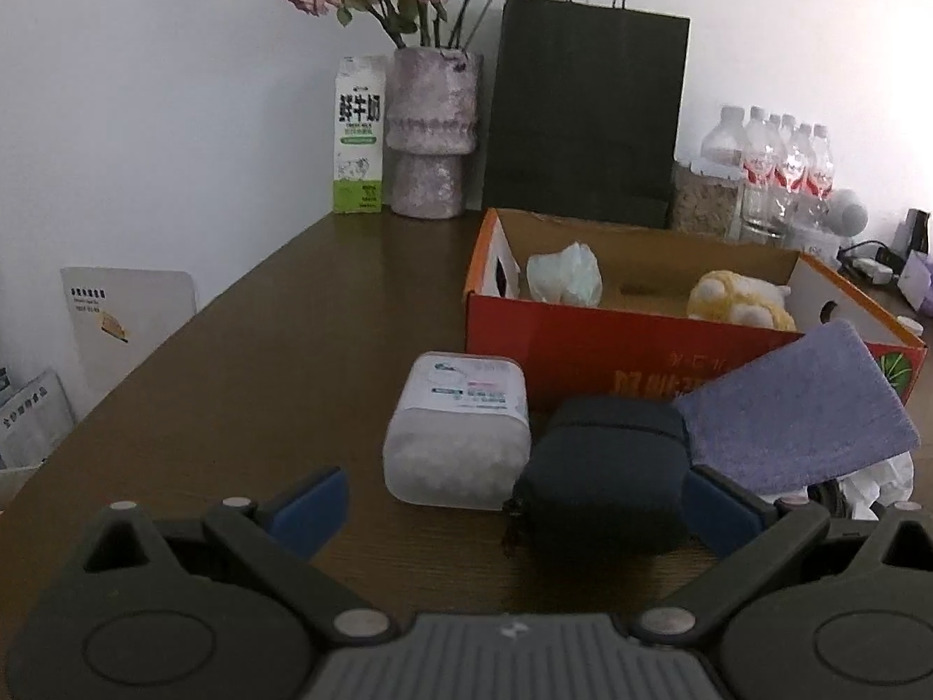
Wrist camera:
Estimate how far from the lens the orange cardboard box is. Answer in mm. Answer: 303 millimeters
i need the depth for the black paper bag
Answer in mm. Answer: 654 millimeters
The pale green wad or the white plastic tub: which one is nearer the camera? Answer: the white plastic tub
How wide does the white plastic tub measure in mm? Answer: 65 millimeters
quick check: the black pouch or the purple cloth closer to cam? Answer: the black pouch
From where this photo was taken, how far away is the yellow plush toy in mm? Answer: 395 millimeters
